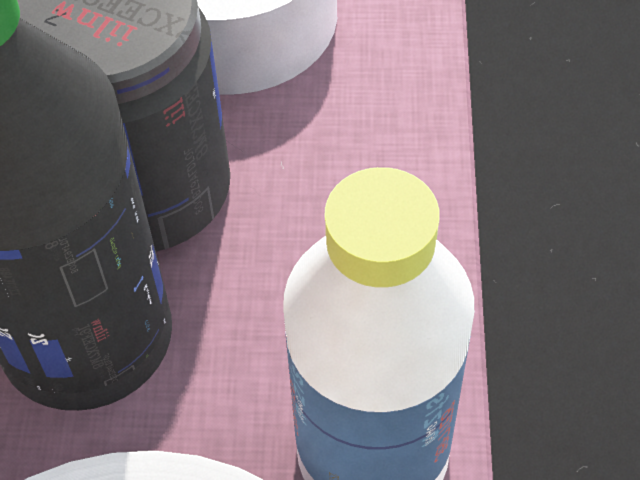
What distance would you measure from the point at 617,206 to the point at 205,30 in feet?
3.912

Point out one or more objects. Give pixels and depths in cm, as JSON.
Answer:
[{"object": "bottle", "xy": [377, 335], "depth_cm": 32.6}]

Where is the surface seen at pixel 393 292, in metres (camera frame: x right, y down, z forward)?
(0.020, 0.014, 0.319)

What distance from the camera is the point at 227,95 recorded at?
1.754ft

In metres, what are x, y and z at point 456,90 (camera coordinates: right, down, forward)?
(0.061, -0.067, 0.533)

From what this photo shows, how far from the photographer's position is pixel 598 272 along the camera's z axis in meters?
1.491

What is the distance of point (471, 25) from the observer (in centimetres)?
172.7

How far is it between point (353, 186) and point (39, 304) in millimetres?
125

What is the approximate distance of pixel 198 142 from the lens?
0.446 m

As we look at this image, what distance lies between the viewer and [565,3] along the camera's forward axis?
1747 mm

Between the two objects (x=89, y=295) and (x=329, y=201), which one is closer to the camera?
(x=329, y=201)

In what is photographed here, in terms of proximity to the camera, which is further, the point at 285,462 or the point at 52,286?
the point at 285,462

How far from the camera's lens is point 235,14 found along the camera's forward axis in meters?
0.496

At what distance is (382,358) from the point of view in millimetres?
330

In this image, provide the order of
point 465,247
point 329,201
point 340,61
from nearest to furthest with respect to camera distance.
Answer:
point 329,201
point 465,247
point 340,61

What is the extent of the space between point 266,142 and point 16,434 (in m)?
0.165

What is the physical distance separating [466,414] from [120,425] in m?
0.130

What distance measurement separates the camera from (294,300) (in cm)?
34.4
